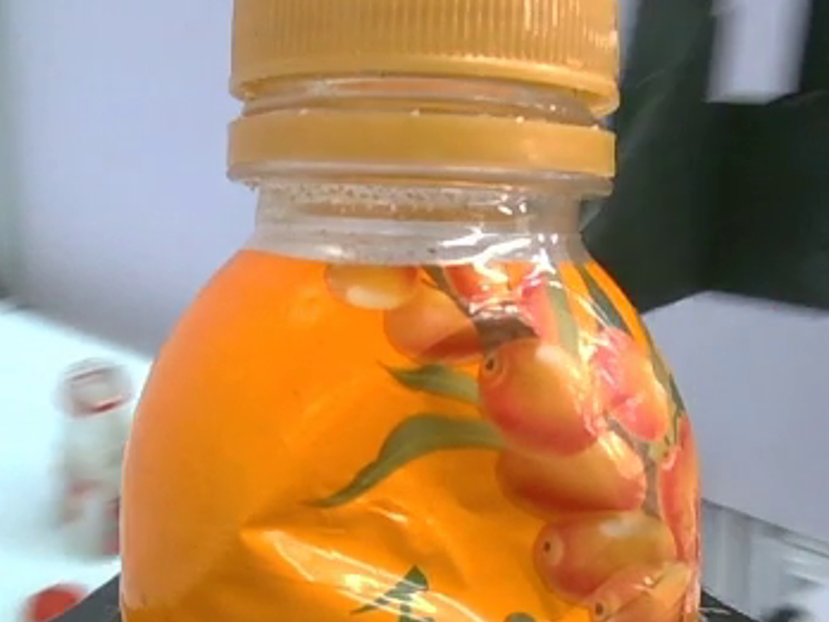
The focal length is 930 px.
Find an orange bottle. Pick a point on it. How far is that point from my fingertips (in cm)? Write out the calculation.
Where the fingertips would meet: pixel (403, 558), depth ≈ 14.9 cm
Orange bottle: pixel (410, 494), depth ≈ 8.8 cm
Forward = object depth - fingertip depth = 8.8 - 14.9 = -6.1 cm
Right of the fingertips ≈ 0.1 cm
Down from the fingertips ≈ -1.3 cm
Total distance = sqrt(forward^2 + right^2 + down^2) = sqrt((-6.1)^2 + 0.1^2 + (-1.3)^2) = 6.2 cm
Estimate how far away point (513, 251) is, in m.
0.09
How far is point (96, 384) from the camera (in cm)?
61.0
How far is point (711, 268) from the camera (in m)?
0.25
